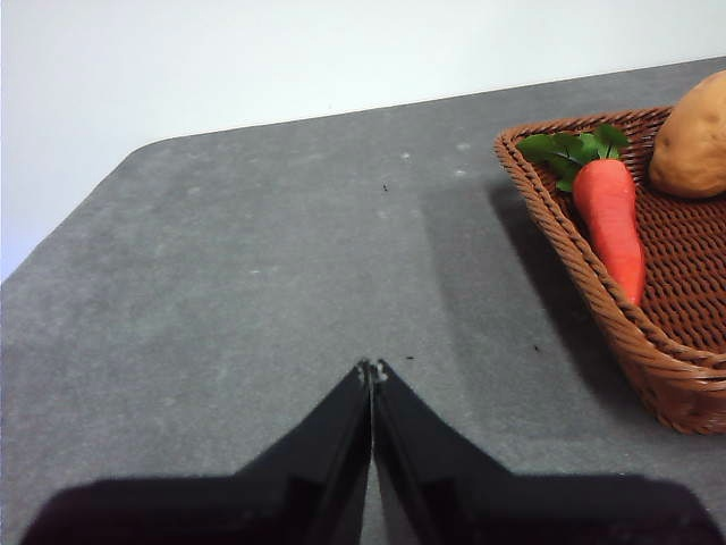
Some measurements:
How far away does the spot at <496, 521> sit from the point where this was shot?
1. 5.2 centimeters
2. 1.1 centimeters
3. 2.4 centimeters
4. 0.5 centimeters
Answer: 1.
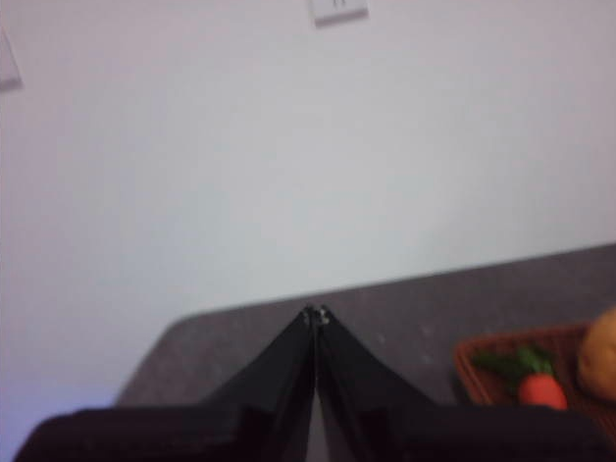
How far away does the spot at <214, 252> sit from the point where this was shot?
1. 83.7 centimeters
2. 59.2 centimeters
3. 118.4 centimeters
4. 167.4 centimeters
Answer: 1.
